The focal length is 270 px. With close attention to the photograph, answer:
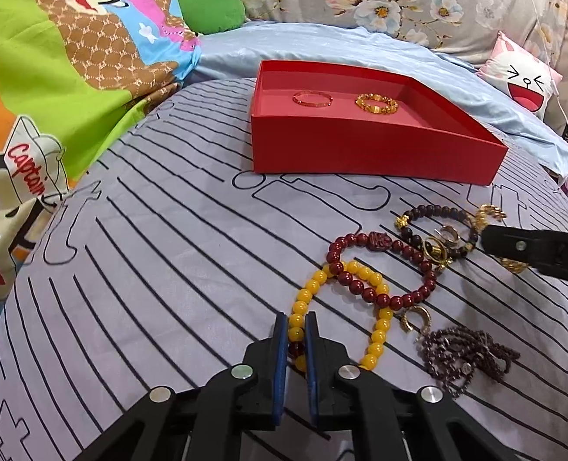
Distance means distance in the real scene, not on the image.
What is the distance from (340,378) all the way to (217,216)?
0.437 feet

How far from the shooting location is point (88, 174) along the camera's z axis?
0.697 feet

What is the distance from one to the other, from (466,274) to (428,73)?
1.989 feet

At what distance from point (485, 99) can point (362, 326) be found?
68.0 cm

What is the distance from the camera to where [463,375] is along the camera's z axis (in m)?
0.100

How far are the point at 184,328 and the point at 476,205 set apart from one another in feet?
0.817

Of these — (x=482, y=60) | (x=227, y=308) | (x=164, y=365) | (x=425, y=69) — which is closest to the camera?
(x=164, y=365)

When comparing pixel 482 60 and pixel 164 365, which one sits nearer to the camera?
pixel 164 365

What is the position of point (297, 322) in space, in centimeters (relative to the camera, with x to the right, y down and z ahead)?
(0.6, 4.4, 12.3)

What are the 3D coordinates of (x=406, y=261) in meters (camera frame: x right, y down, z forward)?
(0.077, 0.018, 0.155)

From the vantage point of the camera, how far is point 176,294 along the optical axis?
13.4cm

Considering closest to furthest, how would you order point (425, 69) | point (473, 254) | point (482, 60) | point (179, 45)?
point (473, 254) → point (179, 45) → point (425, 69) → point (482, 60)

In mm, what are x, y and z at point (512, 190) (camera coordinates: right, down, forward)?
(264, -54, 226)

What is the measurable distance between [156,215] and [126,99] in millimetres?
253

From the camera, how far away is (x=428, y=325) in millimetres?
123

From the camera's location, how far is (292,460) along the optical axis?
8.0 cm

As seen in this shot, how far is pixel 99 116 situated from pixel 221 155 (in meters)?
0.203

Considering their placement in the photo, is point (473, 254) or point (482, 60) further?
point (482, 60)

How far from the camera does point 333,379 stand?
0.071m

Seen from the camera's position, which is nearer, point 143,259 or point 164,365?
point 164,365

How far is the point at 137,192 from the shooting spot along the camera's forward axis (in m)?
0.191

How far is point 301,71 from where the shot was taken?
34.5 centimetres

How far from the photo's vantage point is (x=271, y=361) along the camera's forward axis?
0.079 metres
